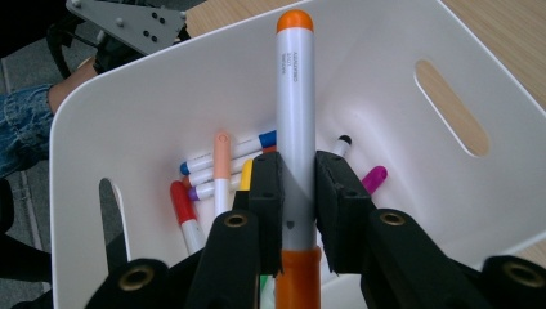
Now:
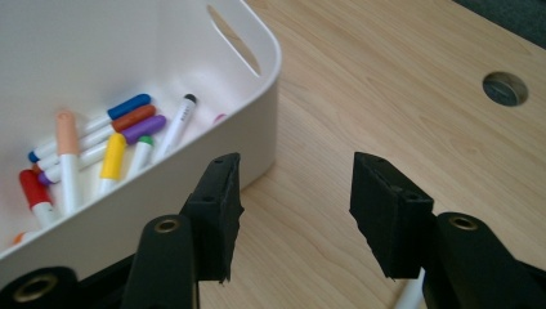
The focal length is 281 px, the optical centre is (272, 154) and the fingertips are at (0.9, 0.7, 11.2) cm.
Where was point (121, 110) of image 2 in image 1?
[272, 137]
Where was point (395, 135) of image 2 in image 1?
out of view
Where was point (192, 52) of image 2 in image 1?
[360, 91]
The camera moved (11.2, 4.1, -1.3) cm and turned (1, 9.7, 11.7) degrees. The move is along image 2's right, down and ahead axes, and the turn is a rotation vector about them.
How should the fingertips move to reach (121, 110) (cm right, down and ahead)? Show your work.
In image 1: (272, 137)
Lens distortion: small
With the camera's turn undone = (272, 137) rotated by (-1, -9.7, -11.7) degrees = (221, 147)
Disparity in x = 221 - 121 = 100 px
Pixels from centre = 221 - 272 = -51 px
Depth = (focal length * move right - pixels from centre * move ahead) / disparity = (281 * 11.2 - (-51) * (-1.3)) / 100 = (3147.2 - 66.3) / 100 = 3080.9 / 100 = 30.8 cm
Right of the camera ≈ -16.7 cm
Down from the camera ≈ -4.9 cm
From the fingertips = (right, down, depth) - fingertips = (-16.7, -4.9, 30.8) - (0.9, 0.7, 11.2) = (-17.6, -5.6, 19.6) cm
Would closing now pinch that exact spot? no
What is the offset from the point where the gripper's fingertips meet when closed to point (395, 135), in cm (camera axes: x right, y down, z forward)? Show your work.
In image 1: out of view, so can't triangulate
Depth by eye ≈ 30.4 cm
Right of the camera = (x - centre x) * depth / focal length = (395 - 272) * 30.4 / 281 = 13.3 cm
Down from the camera = (y - centre y) * depth / focal length = (135 - 154) * 30.4 / 281 = -2.1 cm
From the fingertips = (right, down, depth) - fingertips = (13.3, -2.1, 30.4) - (0.9, 0.7, 11.2) = (12.4, -2.8, 19.2) cm
Would closing now pinch that exact spot? no
